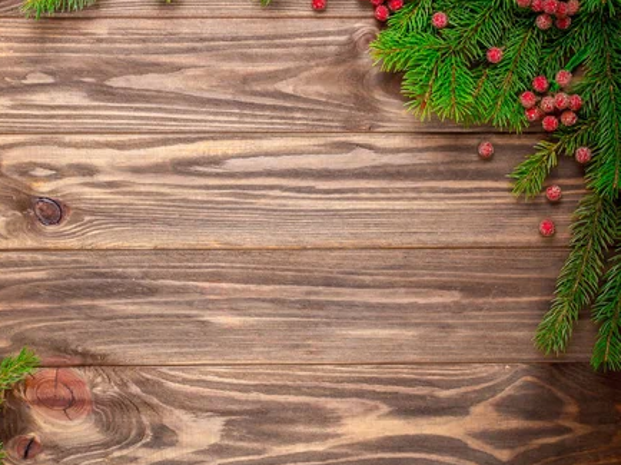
(1) Now find how far the point at (99, 223) is from the point at (236, 116). Answer in cm. Just the number.
Solution: 13.9
(2) How far is it from the point at (36, 248) over to the fir branch @ (578, 271), in cm? Just the number.
Solution: 43.0
(3) please estimate depth for the point at (22, 90)
Answer in cm. Just the number.
Solution: 88.8
(4) Looking at this photo, what's the depth of the fir branch @ (578, 271), in cm? Just the number.
Solution: 88.1
(5) The point at (236, 116) is less than 200 centimeters from camera, true? Return a boolean.
Solution: true
(6) Find the distance between the point at (36, 248) and the camera. Answer in cm. Just the number.
Solution: 89.7
(7) Quick one: depth of the point at (99, 223), in cm? Just the number.
Solution: 89.6
